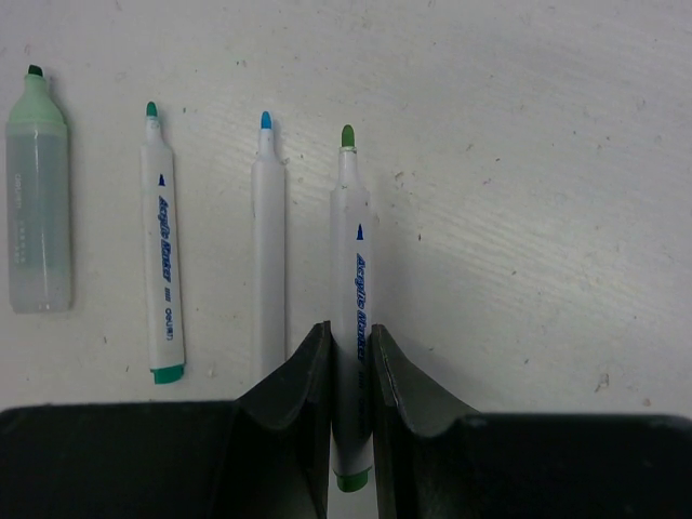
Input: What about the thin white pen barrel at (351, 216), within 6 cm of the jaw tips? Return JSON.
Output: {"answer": true}
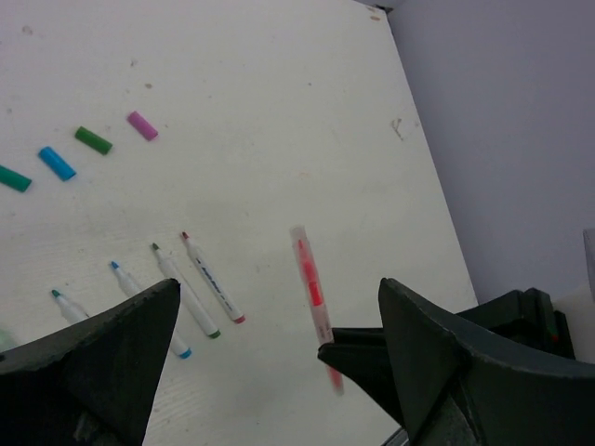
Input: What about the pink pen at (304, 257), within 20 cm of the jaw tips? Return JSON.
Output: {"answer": false}
